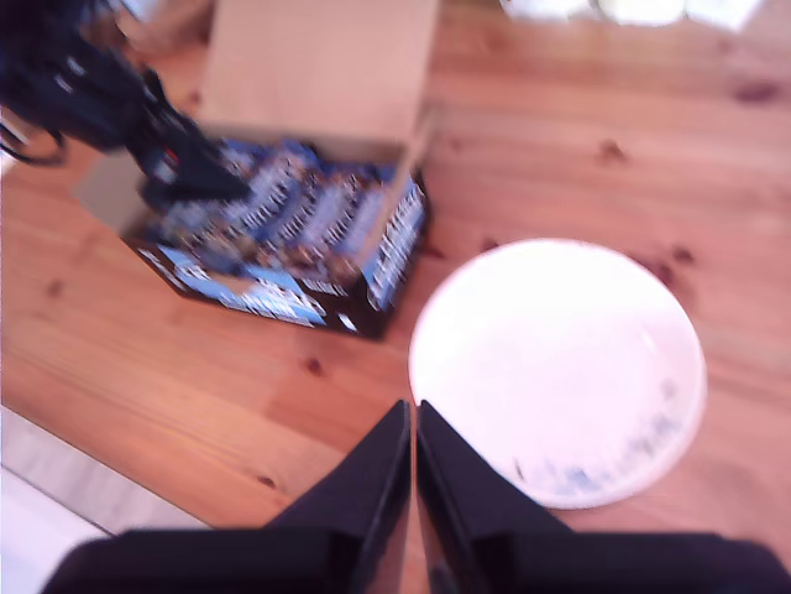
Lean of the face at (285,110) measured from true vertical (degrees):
64
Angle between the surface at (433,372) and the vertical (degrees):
41
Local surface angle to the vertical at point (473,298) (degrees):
44
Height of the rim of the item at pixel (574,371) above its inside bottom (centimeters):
3.0
